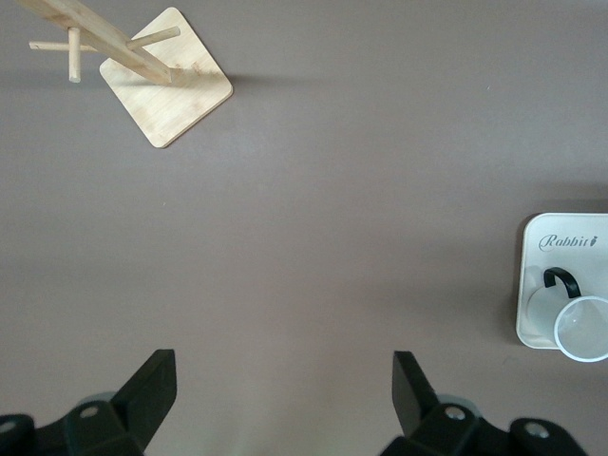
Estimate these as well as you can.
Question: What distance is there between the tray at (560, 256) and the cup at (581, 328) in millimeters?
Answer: 110 millimeters

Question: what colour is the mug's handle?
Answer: the mug's handle is black.

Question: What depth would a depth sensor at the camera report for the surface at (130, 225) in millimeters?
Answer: 621 millimeters

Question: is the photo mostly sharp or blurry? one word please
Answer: sharp

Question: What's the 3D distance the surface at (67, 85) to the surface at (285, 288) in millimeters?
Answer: 490 millimeters

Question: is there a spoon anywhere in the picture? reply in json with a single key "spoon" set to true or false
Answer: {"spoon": false}

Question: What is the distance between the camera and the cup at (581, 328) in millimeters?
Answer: 552 millimeters

